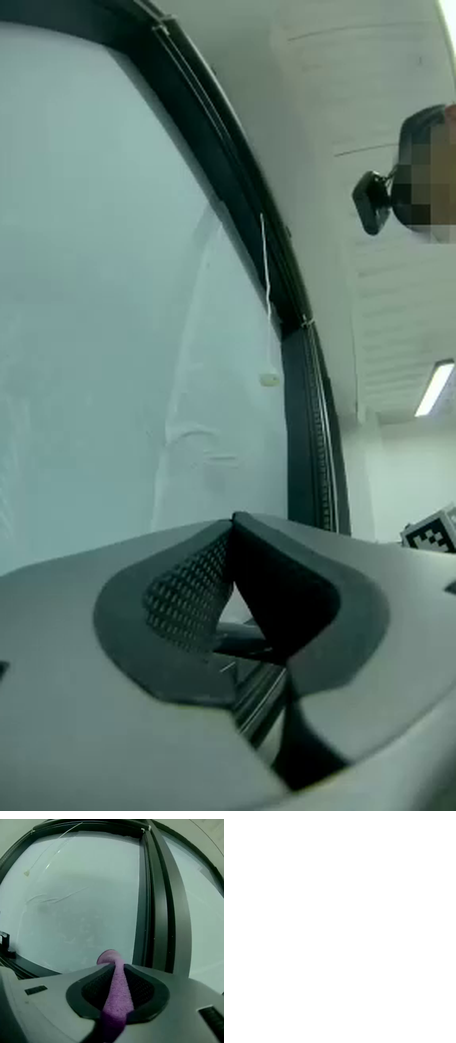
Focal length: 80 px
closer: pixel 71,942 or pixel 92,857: pixel 71,942
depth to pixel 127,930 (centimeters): 19.3
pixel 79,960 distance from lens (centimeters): 17.7
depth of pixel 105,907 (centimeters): 20.0
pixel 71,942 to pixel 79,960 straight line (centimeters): 4.5
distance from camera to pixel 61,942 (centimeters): 18.2
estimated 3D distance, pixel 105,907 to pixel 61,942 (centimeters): 13.7
